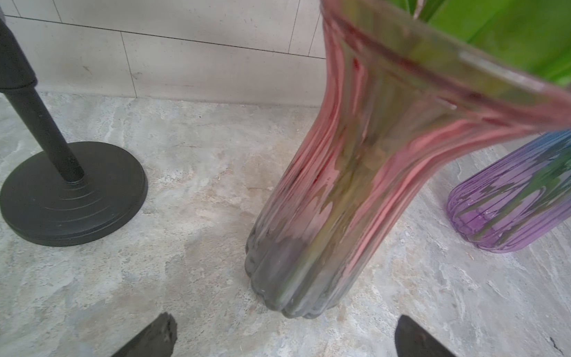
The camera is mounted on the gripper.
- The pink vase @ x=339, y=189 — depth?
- The depth is 119 mm.
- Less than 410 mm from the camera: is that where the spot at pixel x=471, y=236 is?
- yes
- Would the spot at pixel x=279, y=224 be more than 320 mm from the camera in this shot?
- no
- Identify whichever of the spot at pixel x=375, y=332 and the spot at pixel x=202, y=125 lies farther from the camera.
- It would be the spot at pixel x=202, y=125.
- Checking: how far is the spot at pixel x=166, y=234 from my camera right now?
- It's 230 mm away.
